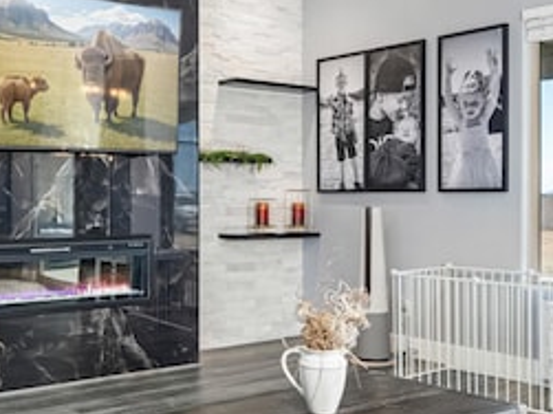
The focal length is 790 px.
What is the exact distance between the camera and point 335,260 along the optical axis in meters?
6.69

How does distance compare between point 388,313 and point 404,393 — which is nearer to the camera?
point 404,393

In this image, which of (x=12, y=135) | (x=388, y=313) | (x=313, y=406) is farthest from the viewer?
(x=388, y=313)

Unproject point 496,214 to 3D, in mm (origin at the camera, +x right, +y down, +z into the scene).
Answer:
(1480, 52, 5457)

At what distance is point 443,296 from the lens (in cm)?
560

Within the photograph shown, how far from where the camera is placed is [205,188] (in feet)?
20.6

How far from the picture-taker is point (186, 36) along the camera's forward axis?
5547 millimetres

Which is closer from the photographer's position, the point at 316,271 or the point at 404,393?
the point at 404,393

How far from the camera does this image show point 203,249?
20.5 feet

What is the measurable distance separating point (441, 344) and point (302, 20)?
120 inches

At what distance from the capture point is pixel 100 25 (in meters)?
5.06

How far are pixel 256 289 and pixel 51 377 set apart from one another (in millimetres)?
2113

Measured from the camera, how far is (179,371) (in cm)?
544

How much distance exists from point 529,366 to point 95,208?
9.67 feet

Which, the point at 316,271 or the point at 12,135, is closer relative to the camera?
the point at 12,135

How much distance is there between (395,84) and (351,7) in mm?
856

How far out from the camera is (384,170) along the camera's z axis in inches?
244

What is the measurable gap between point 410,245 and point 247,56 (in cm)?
205

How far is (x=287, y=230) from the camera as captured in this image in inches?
263

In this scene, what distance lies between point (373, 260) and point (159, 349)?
1.69 meters

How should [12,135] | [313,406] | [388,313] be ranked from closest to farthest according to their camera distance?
[313,406] < [12,135] < [388,313]

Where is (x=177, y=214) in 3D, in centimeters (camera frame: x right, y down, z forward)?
(-70, 5, 553)

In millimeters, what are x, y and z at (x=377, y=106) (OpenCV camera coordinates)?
(781, -781, 6229)
